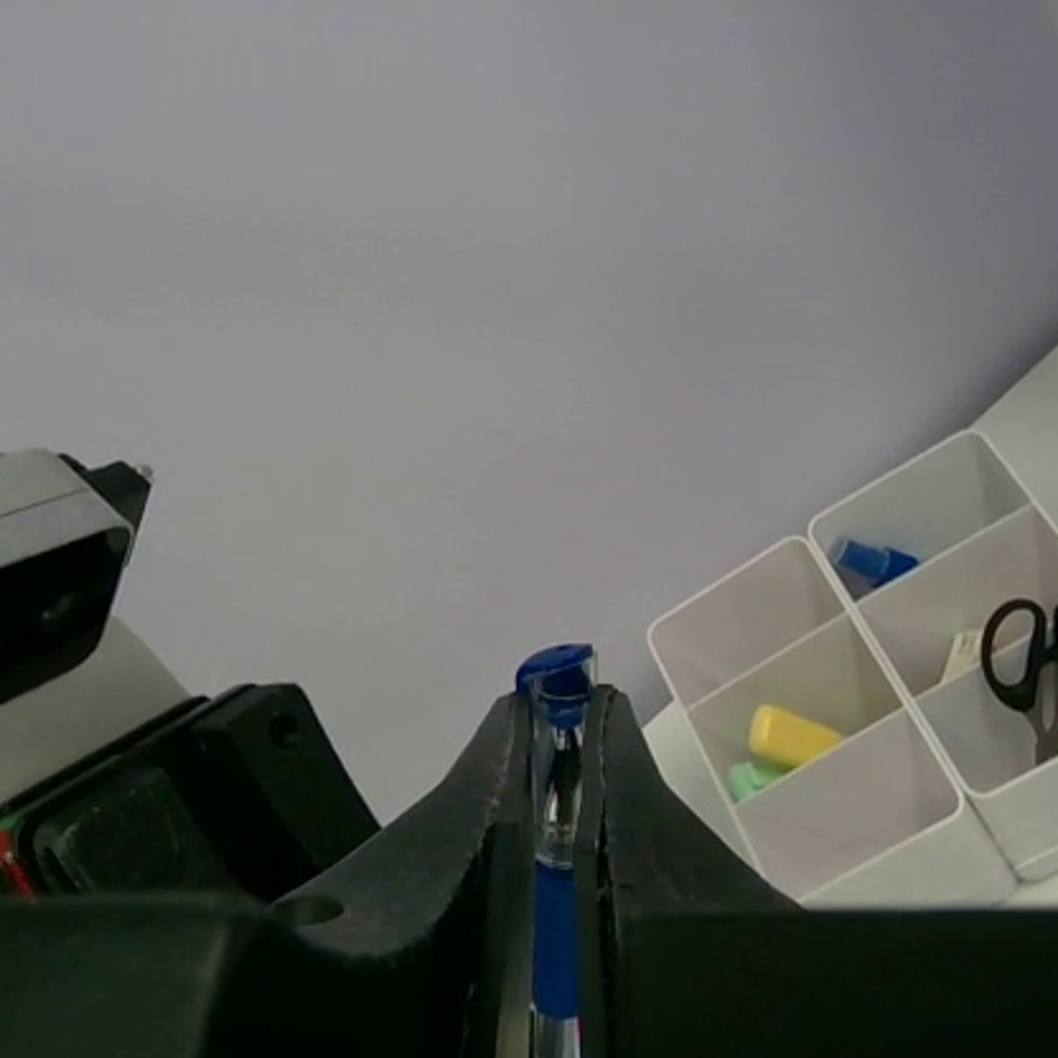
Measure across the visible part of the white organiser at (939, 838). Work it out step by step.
Real span ≈ 18.5 cm
Opposite edges: (809, 534), (1014, 886)
Span in the image = √((1014 − 809)² + (886 − 534)²) = 407 px
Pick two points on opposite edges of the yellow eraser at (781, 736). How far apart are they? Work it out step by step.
Real span ≈ 3.7 cm
Opposite edges: (752, 725), (823, 754)
Span in the image = √((823 − 752)² + (754 − 725)²) = 77 px
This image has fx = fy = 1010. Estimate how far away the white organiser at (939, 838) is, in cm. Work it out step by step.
Distance = focal length × real span / span in the image = 1010 × 18.5 / 407 = 45.9 cm
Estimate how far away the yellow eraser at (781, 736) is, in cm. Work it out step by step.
Distance = focal length × real span / span in the image = 1010 × 3.7 / 77 = 48.5 cm
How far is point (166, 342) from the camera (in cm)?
52.0
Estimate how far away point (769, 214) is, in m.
0.623
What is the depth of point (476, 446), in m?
0.605
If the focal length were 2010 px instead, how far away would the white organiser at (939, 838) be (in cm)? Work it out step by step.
Distance = focal length × real span / span in the image = 2010 × 18.5 / 407 = 91.4 cm
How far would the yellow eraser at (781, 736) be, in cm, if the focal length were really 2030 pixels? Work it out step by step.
Distance = focal length × real span / span in the image = 2030 × 3.7 / 77 = 97.5 cm
